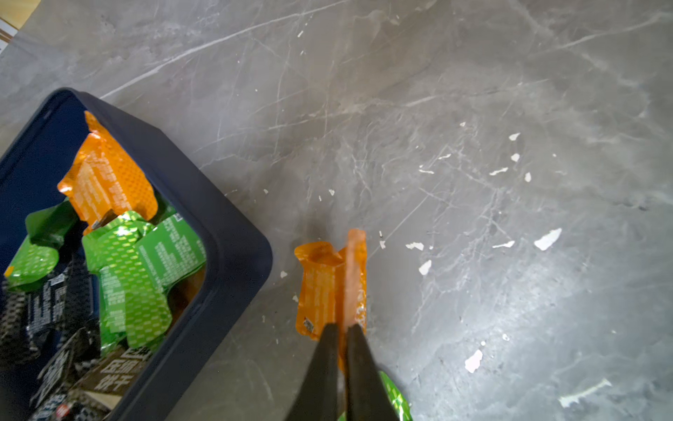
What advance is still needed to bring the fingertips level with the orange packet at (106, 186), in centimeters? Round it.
Around 8cm to go.
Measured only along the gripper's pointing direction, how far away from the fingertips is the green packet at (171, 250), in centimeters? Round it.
5cm from the fingertips.
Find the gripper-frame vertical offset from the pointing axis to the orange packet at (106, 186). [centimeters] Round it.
It's 3cm up in the gripper's frame.
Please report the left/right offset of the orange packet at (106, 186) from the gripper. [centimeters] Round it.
Looks like 15cm to the left.
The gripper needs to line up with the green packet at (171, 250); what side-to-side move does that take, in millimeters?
From here, 98mm to the left.
